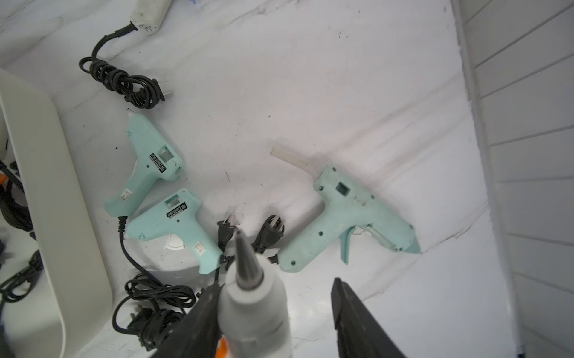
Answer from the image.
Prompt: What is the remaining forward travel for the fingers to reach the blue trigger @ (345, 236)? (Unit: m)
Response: around 0.149 meters

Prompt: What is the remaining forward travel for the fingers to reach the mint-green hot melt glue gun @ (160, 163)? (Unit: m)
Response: around 0.190 meters

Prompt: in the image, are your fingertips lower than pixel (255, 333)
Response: no

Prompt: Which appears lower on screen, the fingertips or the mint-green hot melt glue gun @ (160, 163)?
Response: the fingertips

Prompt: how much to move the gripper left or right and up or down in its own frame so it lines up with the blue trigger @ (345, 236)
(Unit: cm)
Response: 8.8 centimeters to the right, 9.9 centimeters down

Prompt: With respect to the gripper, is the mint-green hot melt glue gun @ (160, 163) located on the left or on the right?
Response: left

